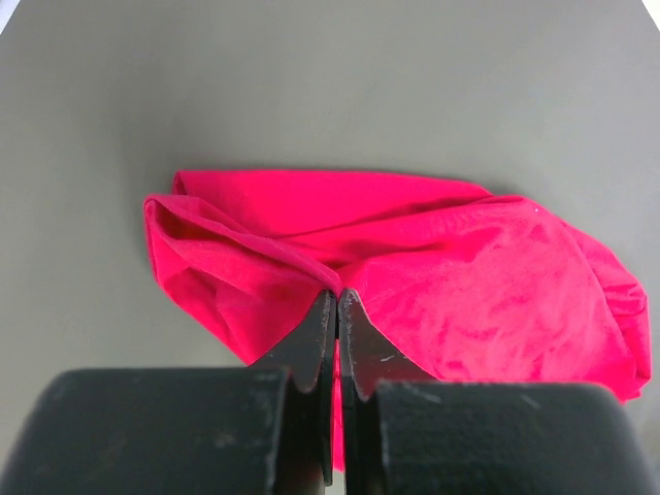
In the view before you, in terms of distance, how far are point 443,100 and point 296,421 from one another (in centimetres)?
29.7

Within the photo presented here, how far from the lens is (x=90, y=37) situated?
20.4cm

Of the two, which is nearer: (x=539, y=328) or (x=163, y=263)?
(x=163, y=263)

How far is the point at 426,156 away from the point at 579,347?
0.262 meters

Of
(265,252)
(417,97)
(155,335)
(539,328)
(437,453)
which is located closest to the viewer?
(437,453)

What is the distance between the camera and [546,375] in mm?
394

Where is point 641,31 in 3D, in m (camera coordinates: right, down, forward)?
(0.288, -0.203, 0.375)

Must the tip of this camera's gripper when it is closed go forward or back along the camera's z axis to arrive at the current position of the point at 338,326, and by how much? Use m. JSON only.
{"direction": "back", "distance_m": 0.041}

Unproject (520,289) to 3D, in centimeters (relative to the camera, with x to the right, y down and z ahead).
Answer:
(16.4, 3.6, 35.5)

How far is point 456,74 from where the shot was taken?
0.981 ft

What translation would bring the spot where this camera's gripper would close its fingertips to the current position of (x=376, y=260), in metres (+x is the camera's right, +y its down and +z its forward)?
(0.028, -0.011, 0.132)

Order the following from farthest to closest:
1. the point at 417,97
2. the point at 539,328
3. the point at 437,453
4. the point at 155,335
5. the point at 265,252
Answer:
the point at 539,328, the point at 417,97, the point at 155,335, the point at 265,252, the point at 437,453

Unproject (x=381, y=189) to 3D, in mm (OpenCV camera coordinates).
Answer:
(32, -42, 286)

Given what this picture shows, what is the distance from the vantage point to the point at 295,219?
263mm

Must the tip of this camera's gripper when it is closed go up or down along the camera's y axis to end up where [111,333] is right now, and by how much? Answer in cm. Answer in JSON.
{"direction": "down", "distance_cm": 3.1}

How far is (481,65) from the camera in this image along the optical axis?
0.307m

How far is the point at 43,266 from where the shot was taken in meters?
0.216

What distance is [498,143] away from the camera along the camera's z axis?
32.9cm

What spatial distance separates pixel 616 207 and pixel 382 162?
0.285 m

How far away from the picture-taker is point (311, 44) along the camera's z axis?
0.251 metres

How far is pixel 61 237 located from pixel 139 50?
0.110 m

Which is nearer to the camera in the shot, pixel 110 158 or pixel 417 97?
pixel 110 158

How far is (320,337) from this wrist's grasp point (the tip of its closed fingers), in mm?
52

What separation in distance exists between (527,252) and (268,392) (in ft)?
1.169

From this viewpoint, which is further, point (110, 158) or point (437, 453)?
point (110, 158)

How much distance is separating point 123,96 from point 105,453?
0.231 metres

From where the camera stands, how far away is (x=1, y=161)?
0.199m
